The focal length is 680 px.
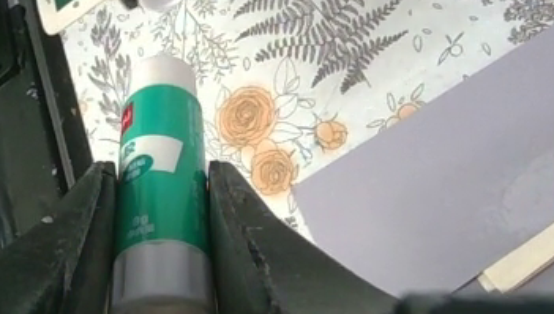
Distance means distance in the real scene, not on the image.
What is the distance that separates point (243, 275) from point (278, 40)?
34.6 centimetres

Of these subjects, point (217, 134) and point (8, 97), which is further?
point (8, 97)

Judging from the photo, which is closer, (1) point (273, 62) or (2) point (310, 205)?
(2) point (310, 205)

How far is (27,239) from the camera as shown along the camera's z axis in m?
0.096

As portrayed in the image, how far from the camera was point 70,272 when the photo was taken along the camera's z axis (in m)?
0.086

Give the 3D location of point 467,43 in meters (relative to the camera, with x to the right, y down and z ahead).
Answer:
(0.098, -0.060, 0.372)

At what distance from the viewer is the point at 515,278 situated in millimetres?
327

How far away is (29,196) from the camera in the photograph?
0.478 meters

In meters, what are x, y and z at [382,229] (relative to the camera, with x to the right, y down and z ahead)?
(0.051, 0.036, 0.361)

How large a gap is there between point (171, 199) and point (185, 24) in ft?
1.144

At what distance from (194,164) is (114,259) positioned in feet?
0.095

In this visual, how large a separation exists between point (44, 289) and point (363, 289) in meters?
0.037

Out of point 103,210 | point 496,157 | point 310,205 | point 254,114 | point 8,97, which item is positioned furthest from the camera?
point 8,97

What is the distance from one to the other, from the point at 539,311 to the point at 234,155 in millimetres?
380

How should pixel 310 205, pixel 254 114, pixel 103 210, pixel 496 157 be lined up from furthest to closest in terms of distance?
pixel 254 114, pixel 310 205, pixel 496 157, pixel 103 210

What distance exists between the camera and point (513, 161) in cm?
34.3

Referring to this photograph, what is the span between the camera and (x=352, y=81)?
15.56 inches

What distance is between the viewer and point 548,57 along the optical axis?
351 mm

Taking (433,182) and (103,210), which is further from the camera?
(433,182)

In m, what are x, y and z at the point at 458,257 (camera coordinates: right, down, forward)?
(0.082, 0.046, 0.341)

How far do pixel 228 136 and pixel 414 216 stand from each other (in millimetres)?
124

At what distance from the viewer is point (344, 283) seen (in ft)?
0.282

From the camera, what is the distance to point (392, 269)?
0.353 m
